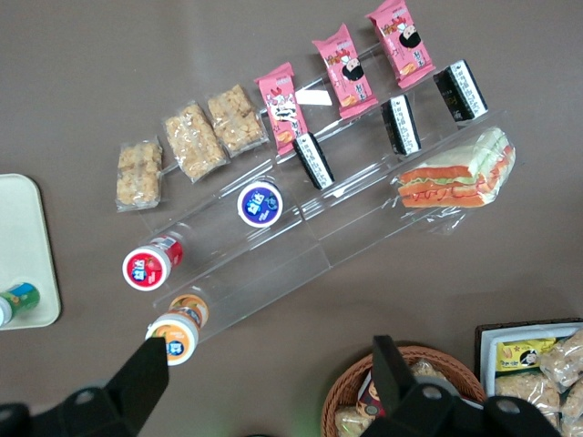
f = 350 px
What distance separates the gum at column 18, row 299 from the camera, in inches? 22.2 in
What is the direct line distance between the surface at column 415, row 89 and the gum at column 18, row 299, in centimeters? 72.7 cm
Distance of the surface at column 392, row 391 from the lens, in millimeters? 110 mm
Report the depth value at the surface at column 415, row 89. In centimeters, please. 56.6 cm
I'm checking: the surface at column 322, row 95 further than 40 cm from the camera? yes
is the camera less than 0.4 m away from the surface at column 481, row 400 no
